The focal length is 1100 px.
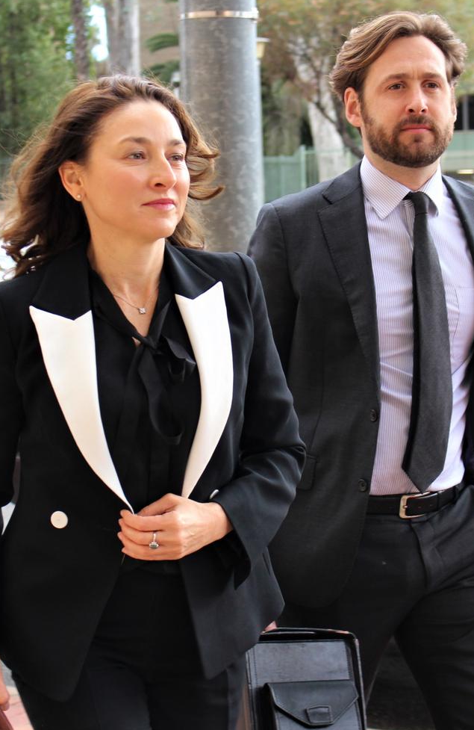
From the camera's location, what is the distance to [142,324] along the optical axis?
229 centimetres

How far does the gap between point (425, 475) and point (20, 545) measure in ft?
3.61

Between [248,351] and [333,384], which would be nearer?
[248,351]

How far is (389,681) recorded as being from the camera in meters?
4.60

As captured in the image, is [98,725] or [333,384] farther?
[333,384]

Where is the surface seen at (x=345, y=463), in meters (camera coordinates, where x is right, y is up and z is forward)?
(0.29, -0.26, 2.91)

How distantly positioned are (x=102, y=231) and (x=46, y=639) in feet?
2.74

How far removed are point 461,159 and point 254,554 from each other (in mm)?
31915

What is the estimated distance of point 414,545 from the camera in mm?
2881

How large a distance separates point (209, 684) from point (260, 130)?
2792 mm

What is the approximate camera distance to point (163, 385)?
2.21m

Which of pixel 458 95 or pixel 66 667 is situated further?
pixel 458 95

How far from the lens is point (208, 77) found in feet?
14.2

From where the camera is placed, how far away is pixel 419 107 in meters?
2.89

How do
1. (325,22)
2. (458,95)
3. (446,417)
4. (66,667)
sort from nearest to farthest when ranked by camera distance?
(66,667)
(446,417)
(325,22)
(458,95)

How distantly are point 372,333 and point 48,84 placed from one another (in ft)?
104

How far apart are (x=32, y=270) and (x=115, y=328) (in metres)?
0.26

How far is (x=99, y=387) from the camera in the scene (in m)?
2.15

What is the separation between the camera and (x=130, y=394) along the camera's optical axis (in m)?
2.16

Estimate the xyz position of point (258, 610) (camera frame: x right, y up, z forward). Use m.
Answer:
(0.05, -0.52, 2.35)

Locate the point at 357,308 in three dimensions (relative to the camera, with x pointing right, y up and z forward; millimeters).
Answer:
(314, 148, 2885)

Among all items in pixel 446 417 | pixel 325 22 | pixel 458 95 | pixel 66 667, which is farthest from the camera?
pixel 458 95

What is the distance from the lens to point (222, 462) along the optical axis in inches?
89.7
